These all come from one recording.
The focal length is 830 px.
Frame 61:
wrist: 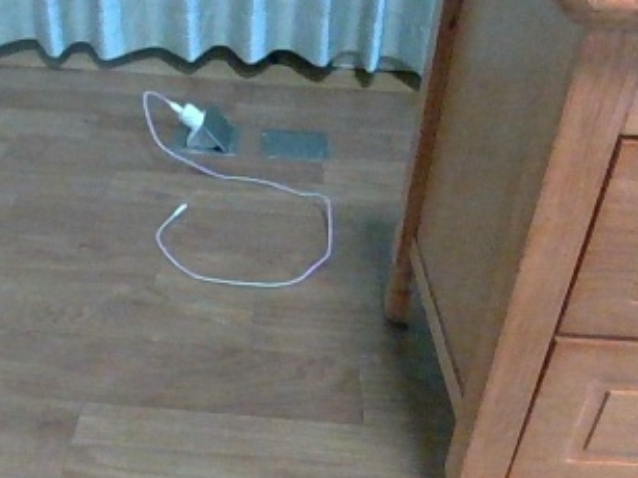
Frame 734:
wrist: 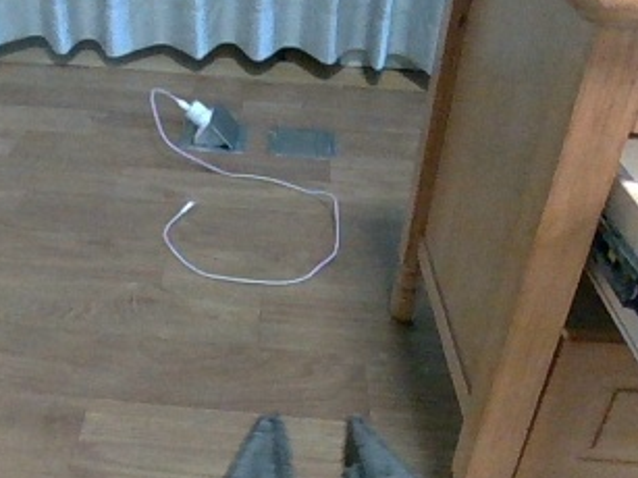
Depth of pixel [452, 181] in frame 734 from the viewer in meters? 0.84 m
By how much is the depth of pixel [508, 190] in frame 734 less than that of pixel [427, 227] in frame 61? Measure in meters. 0.28 m
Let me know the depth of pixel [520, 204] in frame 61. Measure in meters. 0.57 m
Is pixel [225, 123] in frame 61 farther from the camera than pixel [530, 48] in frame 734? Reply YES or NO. YES
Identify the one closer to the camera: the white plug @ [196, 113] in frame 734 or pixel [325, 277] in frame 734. pixel [325, 277] in frame 734
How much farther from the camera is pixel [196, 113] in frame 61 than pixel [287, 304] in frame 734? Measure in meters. 0.40 m
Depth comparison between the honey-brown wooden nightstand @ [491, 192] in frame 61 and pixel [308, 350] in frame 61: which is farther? pixel [308, 350] in frame 61
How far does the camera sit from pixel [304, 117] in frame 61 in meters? 1.60 m
